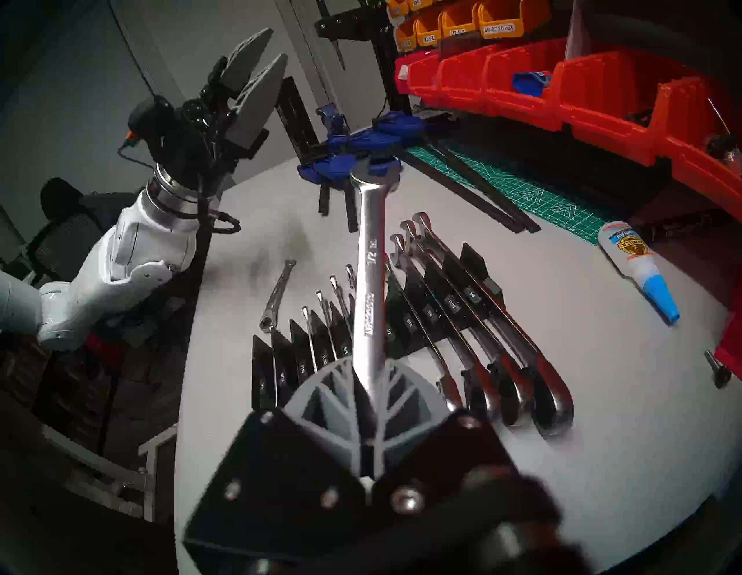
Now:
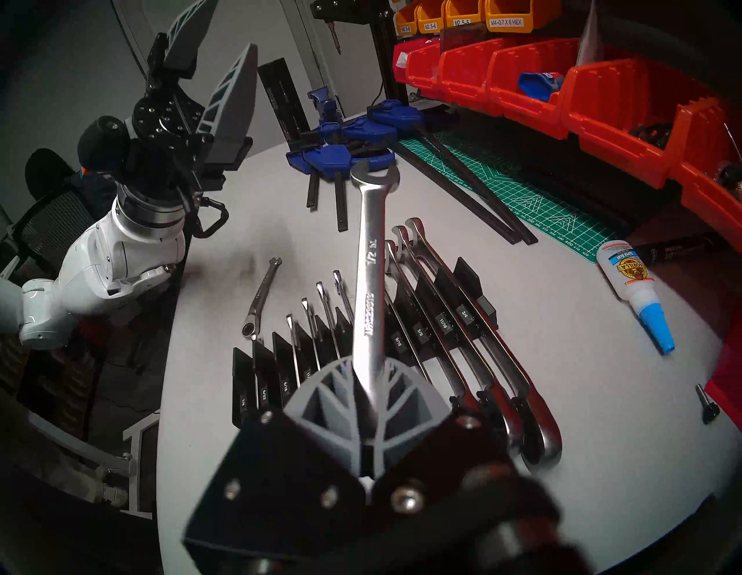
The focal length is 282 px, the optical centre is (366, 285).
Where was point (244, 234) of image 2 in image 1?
[261, 241]
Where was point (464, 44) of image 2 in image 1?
[460, 52]
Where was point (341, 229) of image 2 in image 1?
[352, 230]
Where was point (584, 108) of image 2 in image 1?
[573, 99]
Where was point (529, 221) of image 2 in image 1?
[532, 212]
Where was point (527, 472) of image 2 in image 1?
[542, 441]
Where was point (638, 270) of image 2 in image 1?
[639, 246]
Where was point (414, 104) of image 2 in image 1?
[418, 114]
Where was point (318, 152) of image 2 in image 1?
[328, 163]
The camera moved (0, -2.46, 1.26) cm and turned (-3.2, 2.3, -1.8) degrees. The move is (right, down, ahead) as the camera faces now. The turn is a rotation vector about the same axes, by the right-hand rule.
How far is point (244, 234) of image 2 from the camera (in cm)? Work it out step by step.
In image 1: (261, 241)
Lens distortion: small
Corrected for the turn = (261, 241) rotated by (3.2, -2.3, 1.8) degrees = (248, 220)
Shift in y = 220 − 234 = -14 px
Pixels from centre = 220 − 285 = -65 px
Depth = (focal length × move down − pixels from centre × move ahead) ÷ shift = (282 × (-2.46) − (-65) × 1.26) ÷ (-14) = (-693.72 − (-81.9)) ÷ (-14) = -611.82 ÷ (-14) = 43.7 cm
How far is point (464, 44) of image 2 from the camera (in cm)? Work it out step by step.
In image 1: (460, 52)
Lens distortion: too large to triangulate
Depth ≈ 33.7 cm
